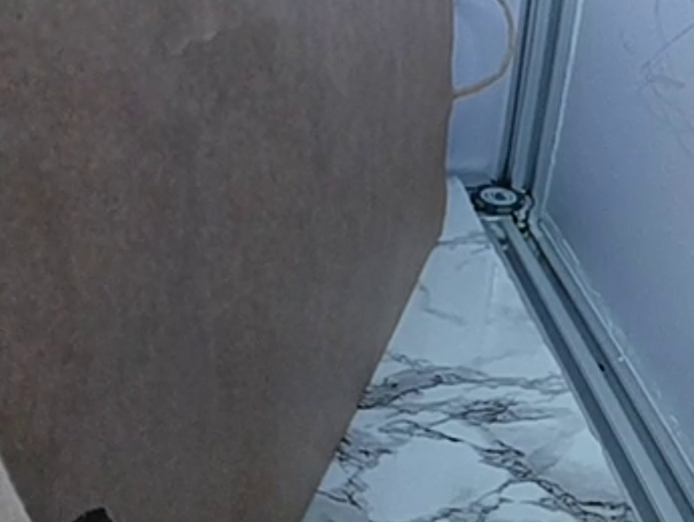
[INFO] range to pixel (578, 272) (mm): 443
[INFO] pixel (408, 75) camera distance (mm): 289
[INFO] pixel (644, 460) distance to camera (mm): 277
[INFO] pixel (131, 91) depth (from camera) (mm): 109
